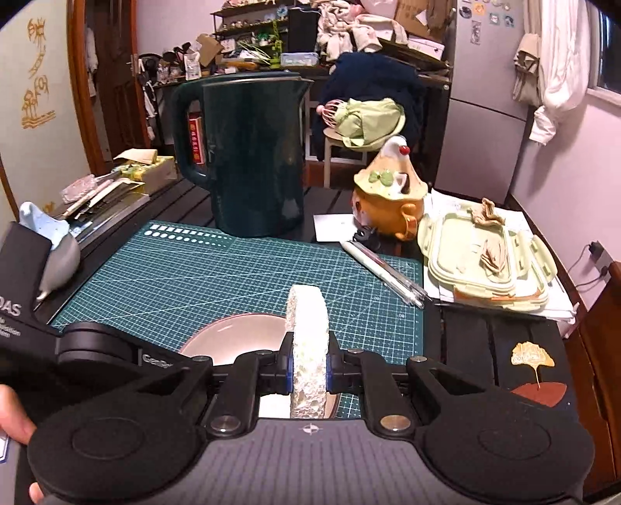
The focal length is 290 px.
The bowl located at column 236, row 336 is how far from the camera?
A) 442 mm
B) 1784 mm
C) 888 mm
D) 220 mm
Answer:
D
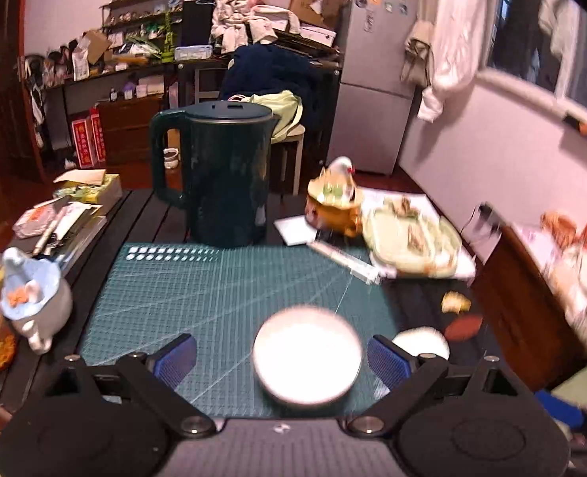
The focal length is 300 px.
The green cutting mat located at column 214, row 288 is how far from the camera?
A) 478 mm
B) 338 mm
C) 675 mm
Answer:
B
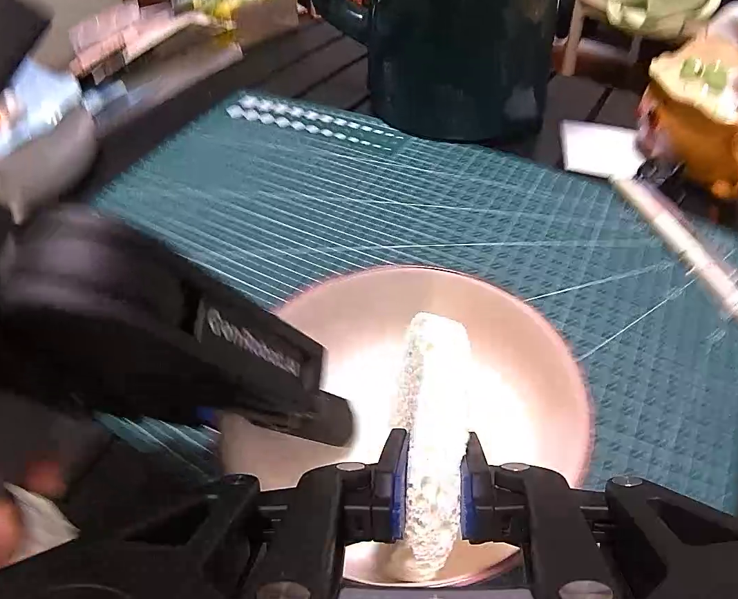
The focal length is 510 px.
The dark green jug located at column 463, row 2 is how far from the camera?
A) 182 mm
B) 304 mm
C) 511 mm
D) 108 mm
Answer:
B
